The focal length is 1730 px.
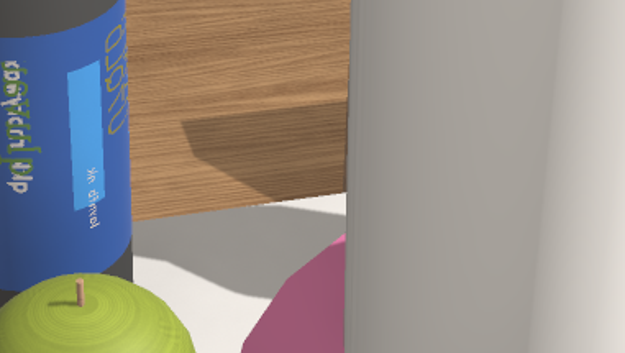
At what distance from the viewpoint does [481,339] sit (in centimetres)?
36.4

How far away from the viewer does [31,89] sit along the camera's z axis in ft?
1.962

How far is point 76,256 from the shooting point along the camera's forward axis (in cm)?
64.6

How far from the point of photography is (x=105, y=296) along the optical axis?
591mm

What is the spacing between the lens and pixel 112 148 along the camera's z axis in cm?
63.5

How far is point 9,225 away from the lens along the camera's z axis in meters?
0.630

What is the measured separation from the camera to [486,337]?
36.4cm
